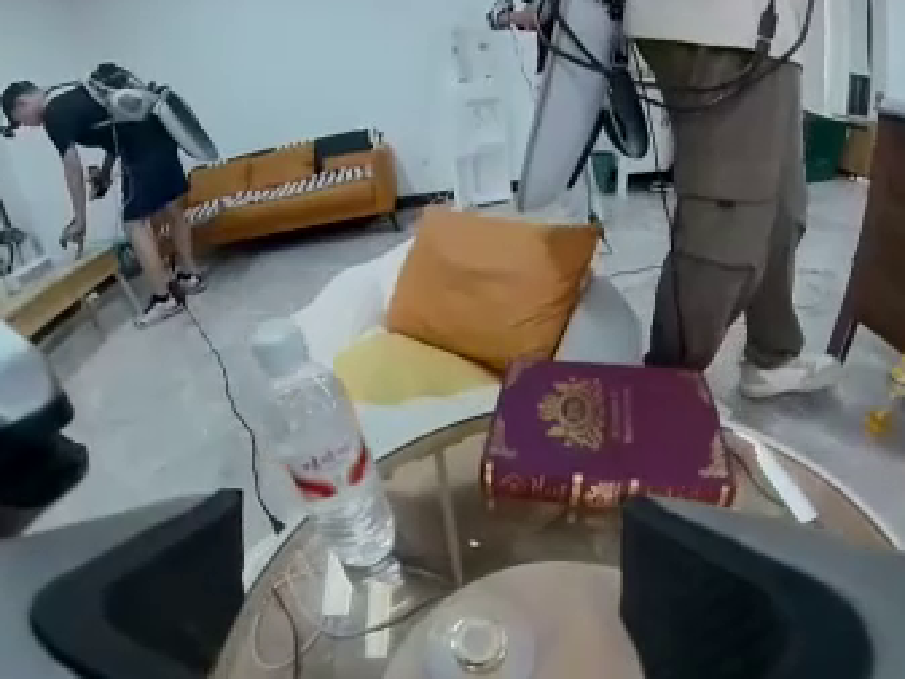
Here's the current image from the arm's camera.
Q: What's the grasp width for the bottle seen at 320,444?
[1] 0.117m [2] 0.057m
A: [2]
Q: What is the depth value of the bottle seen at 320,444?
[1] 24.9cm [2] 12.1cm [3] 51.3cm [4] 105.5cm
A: [1]
